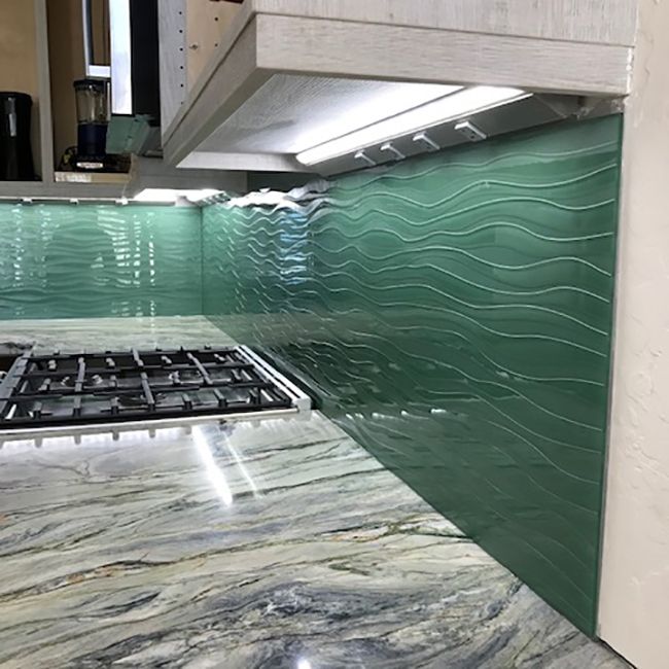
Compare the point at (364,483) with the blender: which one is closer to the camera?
the point at (364,483)
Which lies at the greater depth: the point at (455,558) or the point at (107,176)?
the point at (107,176)
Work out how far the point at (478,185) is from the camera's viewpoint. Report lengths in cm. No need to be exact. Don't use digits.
two hundred three centimetres
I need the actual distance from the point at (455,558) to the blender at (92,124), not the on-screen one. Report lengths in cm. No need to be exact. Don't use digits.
two hundred eighty-three centimetres
